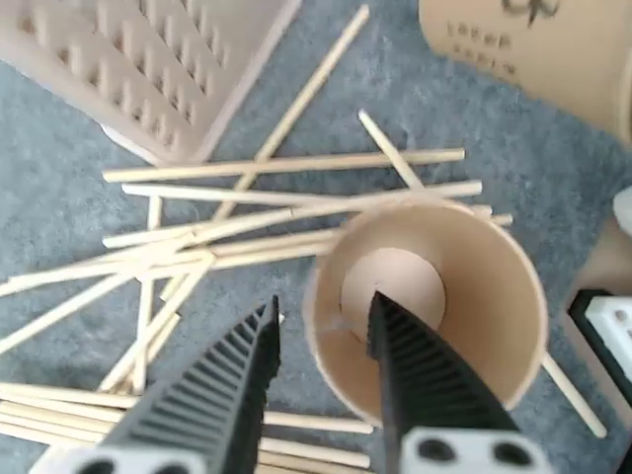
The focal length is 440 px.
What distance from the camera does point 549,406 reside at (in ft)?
0.695

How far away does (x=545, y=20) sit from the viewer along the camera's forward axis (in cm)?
12.5

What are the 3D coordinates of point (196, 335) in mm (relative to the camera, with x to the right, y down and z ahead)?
(-63, 52, 239)

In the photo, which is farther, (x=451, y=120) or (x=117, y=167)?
(x=117, y=167)

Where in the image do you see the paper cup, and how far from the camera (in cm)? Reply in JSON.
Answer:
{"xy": [489, 286], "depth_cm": 17.1}

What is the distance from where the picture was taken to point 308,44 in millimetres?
250

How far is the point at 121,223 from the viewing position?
0.828ft

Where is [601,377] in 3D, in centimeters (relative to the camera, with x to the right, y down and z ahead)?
(13.6, 6.6, 21.0)

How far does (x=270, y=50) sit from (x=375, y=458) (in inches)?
8.74

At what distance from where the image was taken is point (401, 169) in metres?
0.225

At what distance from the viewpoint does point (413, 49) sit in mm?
242

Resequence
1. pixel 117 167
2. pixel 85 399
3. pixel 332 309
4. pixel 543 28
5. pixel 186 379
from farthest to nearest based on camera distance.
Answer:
pixel 117 167 > pixel 85 399 > pixel 332 309 > pixel 543 28 > pixel 186 379

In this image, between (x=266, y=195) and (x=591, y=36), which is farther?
(x=266, y=195)

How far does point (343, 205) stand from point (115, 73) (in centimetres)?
11.3

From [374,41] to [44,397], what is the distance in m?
0.255

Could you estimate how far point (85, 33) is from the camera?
144 mm

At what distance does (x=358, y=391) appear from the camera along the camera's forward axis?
143 mm

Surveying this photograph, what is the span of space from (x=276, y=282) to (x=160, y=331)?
6.7 centimetres
